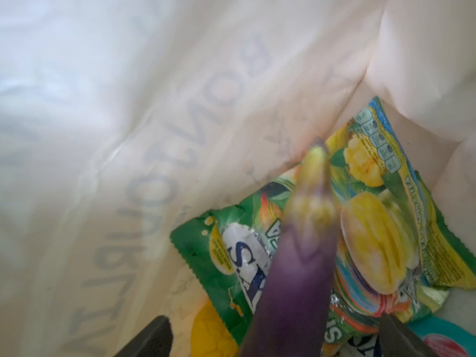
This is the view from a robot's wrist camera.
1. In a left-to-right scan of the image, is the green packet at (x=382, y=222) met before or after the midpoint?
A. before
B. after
B
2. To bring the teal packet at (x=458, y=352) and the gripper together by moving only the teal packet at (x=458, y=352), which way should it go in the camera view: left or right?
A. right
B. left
B
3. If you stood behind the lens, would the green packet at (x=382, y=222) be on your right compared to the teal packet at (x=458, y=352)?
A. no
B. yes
A
